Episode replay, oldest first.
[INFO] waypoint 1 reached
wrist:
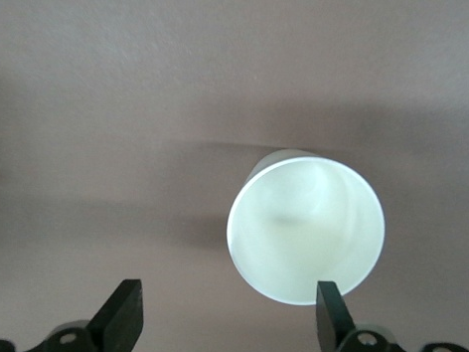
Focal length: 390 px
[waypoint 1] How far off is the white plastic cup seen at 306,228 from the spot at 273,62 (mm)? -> 111 millimeters
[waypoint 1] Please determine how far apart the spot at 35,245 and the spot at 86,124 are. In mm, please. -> 97 millimeters
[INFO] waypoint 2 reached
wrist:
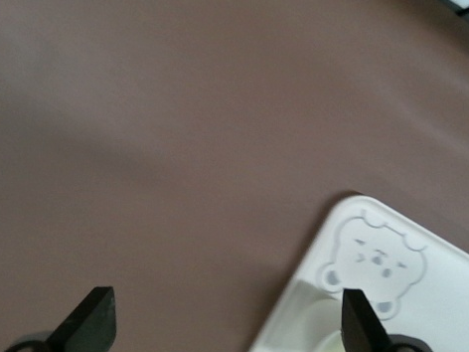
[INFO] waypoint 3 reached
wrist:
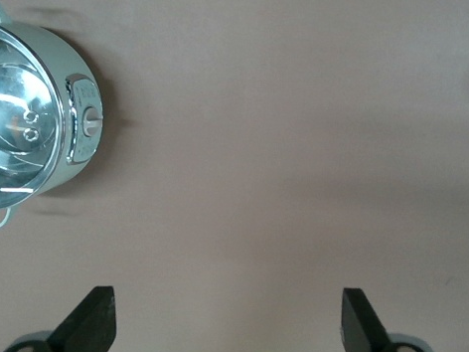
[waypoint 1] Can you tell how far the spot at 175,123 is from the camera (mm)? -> 257 millimeters
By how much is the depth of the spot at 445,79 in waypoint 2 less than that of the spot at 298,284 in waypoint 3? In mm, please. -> 286 millimeters
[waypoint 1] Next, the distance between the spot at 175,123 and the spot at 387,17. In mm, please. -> 153 millimeters
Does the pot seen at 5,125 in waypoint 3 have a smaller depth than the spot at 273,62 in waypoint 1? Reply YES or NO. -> NO
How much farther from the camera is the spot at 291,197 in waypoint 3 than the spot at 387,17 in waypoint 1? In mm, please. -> 385 millimeters
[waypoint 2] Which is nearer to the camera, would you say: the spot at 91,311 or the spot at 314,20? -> the spot at 91,311
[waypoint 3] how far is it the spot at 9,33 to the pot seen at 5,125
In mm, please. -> 158 millimeters
